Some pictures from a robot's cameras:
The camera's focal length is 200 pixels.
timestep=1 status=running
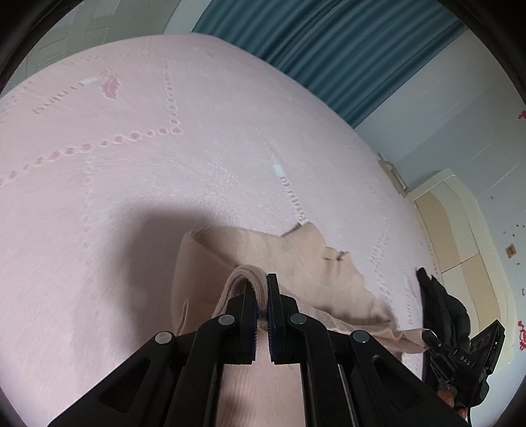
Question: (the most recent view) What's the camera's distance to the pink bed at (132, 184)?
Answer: 0.195 metres

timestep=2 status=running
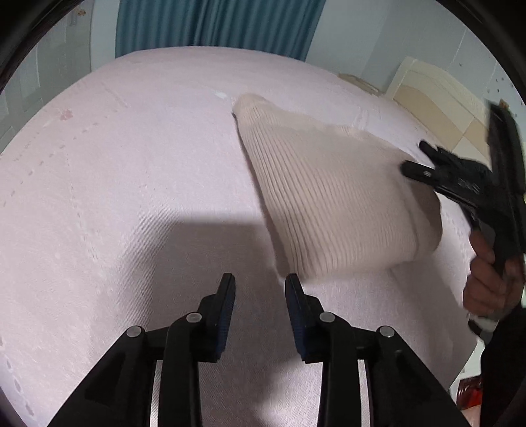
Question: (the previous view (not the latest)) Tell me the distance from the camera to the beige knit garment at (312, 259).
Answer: 0.277 metres

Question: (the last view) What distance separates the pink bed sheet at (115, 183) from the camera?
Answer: 0.187 metres

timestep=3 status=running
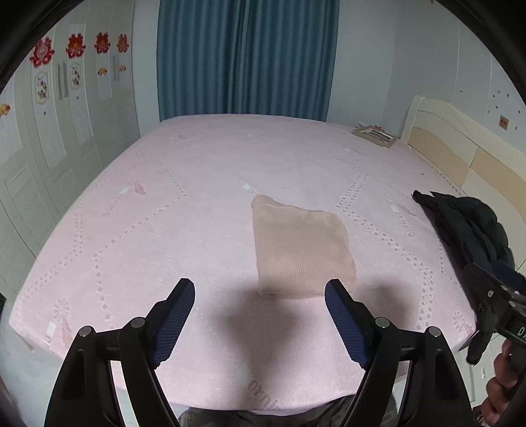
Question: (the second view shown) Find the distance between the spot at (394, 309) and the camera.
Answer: 0.173 metres

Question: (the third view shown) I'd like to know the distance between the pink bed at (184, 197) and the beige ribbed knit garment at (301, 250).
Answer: 0.386 metres

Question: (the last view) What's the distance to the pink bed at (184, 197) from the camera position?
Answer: 0.595 metres

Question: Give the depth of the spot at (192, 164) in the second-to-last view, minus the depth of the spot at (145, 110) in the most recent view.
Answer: -1.592 metres

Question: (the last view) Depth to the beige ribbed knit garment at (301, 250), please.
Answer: 0.448 metres

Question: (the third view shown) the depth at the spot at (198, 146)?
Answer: 0.901 metres

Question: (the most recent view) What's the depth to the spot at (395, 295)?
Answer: 0.380 metres

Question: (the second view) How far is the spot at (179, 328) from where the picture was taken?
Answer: 0.068 metres

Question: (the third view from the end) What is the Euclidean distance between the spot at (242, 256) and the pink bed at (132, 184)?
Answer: 0.152 metres

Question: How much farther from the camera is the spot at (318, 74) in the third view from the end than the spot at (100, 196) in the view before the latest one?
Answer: 1.211 metres

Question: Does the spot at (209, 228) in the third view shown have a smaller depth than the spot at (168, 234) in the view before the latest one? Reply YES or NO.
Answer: NO

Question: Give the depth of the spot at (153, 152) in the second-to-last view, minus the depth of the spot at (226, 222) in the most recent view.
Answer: -0.296 metres

